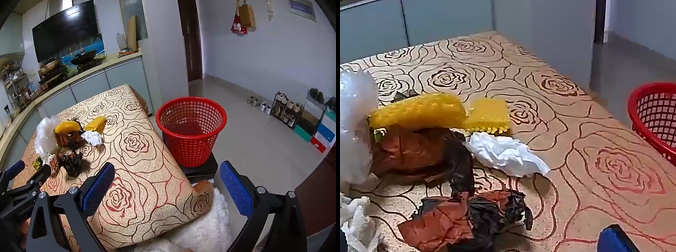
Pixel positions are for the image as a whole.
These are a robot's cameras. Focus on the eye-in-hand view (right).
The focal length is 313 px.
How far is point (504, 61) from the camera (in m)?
0.513
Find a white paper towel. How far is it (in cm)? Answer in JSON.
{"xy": [359, 232], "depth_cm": 21.5}
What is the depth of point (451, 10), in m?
1.155
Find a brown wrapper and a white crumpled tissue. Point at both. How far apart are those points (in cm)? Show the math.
Brown wrapper: pixel (420, 150), depth ≈ 27.2 cm
White crumpled tissue: pixel (505, 154), depth ≈ 28.7 cm
Difference in the image plane ≈ 7.6 cm
Depth difference = 28.7 - 27.2 = 1.5 cm
Distance = sqrt(difference in the image plane^2 + depth difference^2) = sqrt(7.6^2 + 1.5^2) = 7.7 cm
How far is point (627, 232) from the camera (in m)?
0.229
